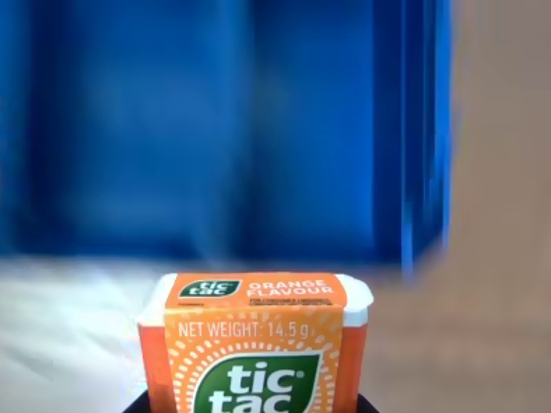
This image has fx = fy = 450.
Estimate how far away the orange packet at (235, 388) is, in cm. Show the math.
Physical span ≈ 3.5 cm
Edges: (148, 388), (357, 388)
Span in the image = 357 - 148 = 209 px
Distance from the camera = focal length · physical span / span in the image = 450 · 3.5 / 209 = 7.5 cm
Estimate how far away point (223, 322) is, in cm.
7.1
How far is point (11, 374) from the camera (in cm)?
26.0
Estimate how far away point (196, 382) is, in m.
0.074
